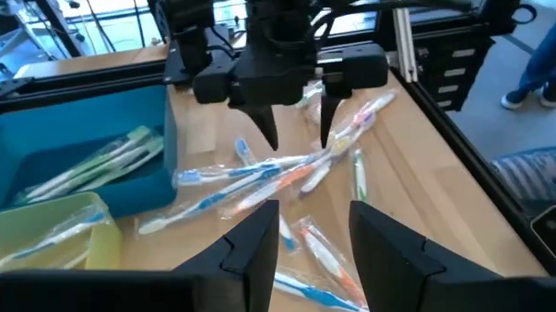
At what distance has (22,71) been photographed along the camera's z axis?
0.649m

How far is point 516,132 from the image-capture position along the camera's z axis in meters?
1.534

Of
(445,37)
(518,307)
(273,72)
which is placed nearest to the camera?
(518,307)

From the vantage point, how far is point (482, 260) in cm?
30.3

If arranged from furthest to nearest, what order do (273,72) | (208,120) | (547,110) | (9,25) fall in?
(9,25)
(547,110)
(208,120)
(273,72)

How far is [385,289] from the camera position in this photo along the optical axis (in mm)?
74

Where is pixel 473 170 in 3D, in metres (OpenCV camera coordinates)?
(0.259, 0.020, 0.385)

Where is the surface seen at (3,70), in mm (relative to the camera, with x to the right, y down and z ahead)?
(-2145, -668, 2378)

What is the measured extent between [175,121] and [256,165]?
0.590ft

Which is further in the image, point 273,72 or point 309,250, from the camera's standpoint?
point 309,250

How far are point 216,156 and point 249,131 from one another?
2.67 inches

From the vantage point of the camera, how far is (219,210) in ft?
1.223

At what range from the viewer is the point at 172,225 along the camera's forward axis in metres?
0.363

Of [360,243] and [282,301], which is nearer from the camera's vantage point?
[360,243]

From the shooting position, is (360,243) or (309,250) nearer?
(360,243)

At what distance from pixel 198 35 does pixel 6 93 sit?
1.228 ft

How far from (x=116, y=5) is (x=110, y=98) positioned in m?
2.936

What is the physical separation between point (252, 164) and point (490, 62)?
88.83 inches

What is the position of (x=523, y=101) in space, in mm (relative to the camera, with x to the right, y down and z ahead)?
(1424, -316, 1684)

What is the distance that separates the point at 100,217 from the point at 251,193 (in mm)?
165

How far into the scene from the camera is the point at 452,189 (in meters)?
0.367

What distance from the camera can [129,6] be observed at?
9.360 ft

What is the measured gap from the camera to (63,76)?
23.39 inches
